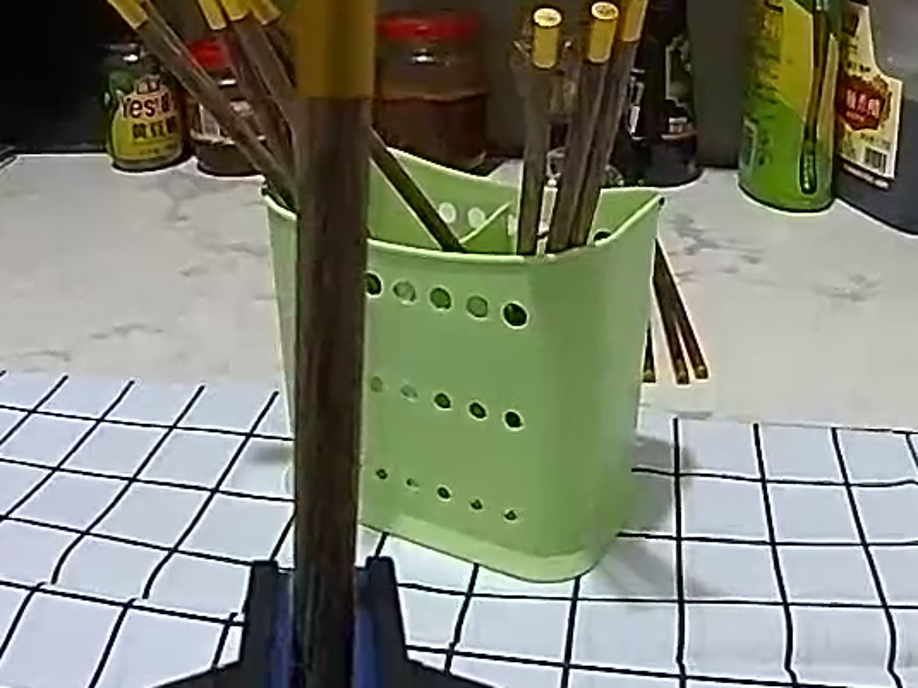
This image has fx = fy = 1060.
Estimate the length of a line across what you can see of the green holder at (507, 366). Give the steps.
True size: about 13.7 cm
Edges: (478, 562), (513, 212)
Apparent size = sqrt((513 - 478)^2 + (562 - 212)^2) = 352 px
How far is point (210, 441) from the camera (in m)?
0.497
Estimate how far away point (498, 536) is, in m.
0.394
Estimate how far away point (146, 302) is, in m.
0.658
